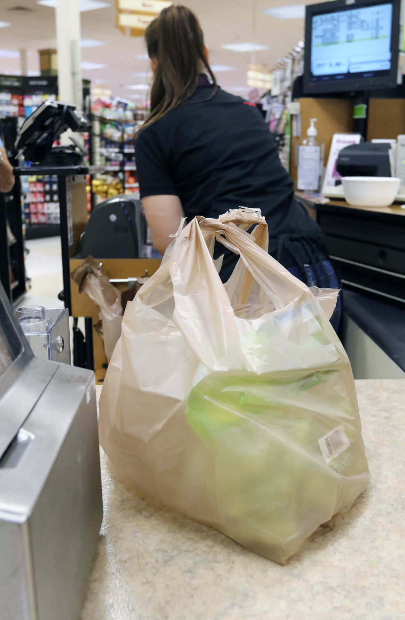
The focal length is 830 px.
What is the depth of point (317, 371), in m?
1.086
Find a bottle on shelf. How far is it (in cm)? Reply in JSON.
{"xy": [310, 160], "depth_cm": 239.5}
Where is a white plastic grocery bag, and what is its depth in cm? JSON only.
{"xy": [235, 395], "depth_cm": 106.1}
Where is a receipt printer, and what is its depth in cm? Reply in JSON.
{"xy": [365, 160], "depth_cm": 213.3}
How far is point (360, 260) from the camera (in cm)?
193.8
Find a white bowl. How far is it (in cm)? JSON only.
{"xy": [370, 190], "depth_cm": 193.4}
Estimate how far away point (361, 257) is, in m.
1.931
